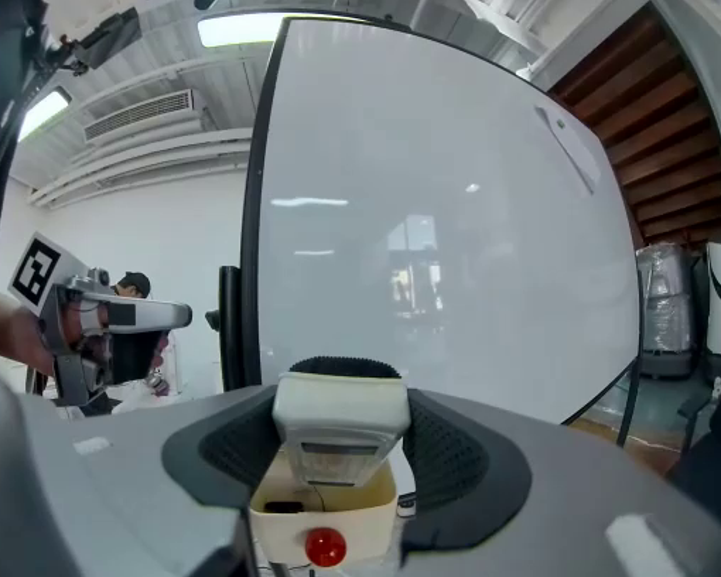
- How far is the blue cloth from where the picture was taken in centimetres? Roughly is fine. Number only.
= Not visible
- Where in the image do you see the eraser, and how far from the camera (in centimetres)?
= (341,426), 7 centimeters
